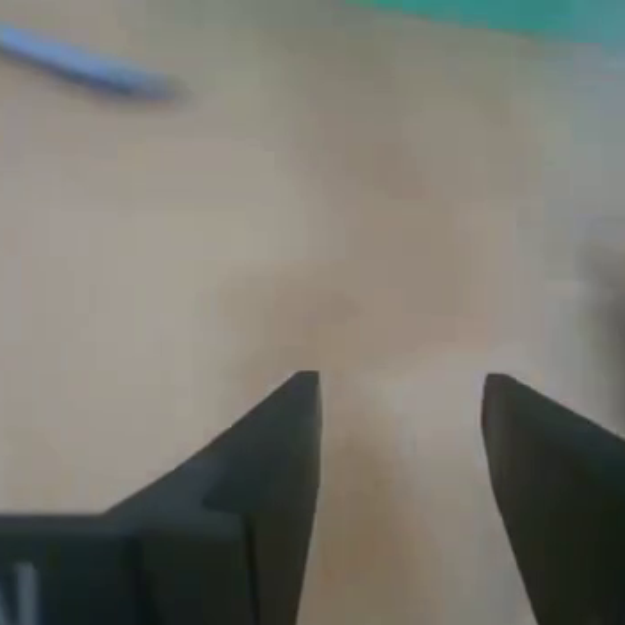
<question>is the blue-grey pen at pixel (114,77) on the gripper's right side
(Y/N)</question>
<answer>N</answer>
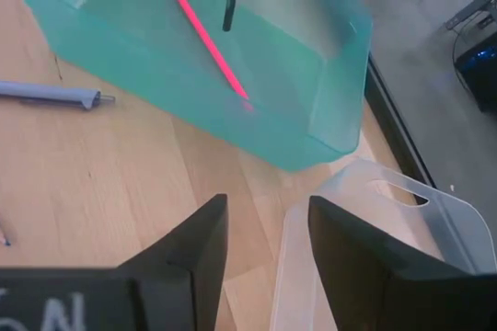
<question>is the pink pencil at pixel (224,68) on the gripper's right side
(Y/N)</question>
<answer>N</answer>
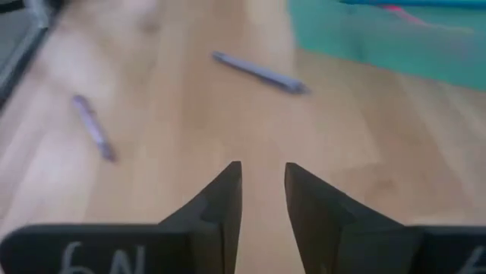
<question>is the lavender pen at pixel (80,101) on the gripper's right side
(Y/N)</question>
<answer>N</answer>
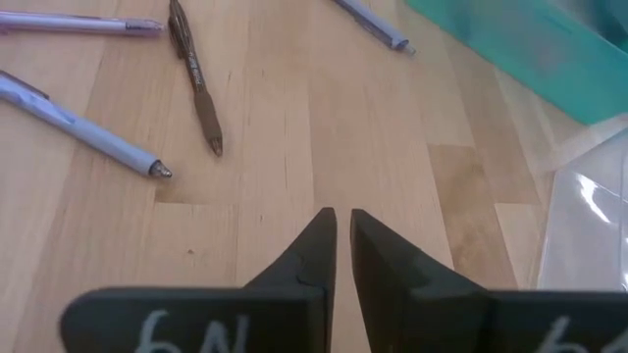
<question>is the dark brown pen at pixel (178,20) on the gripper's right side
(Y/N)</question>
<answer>N</answer>
